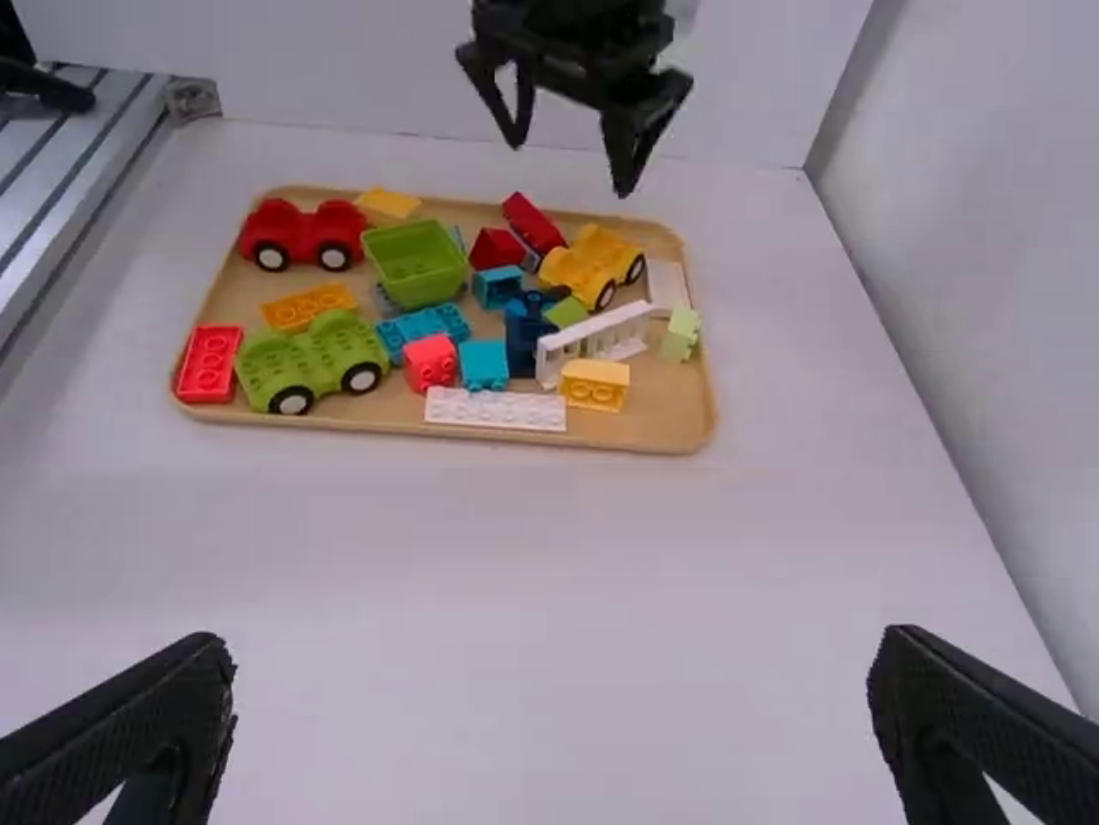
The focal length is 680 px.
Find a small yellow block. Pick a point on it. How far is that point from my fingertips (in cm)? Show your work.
Where the fingertips would meet: pixel (556, 667), depth ≈ 9.5 cm
Small yellow block: pixel (383, 207), depth ≈ 57.8 cm
Ahead = object depth - fingertip depth = 57.8 - 9.5 = 48.3 cm
Right of the fingertips ≈ -14.5 cm
Down from the fingertips ≈ -21.8 cm
Straight-line distance = √(ahead² + right² + down²) = √(48.3² + (-14.5)² + (-21.8)²) = 54.9 cm
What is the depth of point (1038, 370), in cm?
46.2
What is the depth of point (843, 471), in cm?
48.5
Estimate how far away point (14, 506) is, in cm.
38.9
